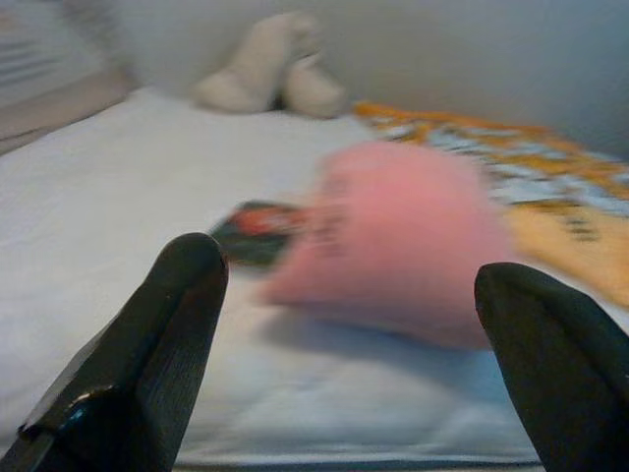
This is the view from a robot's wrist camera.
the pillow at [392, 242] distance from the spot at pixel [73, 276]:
33.6 centimetres.
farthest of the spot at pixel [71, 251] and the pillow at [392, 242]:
The spot at pixel [71, 251].
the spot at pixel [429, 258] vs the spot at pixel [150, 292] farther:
The spot at pixel [429, 258].
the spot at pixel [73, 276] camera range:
42.3 centimetres.
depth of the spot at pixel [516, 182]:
88.4 centimetres.
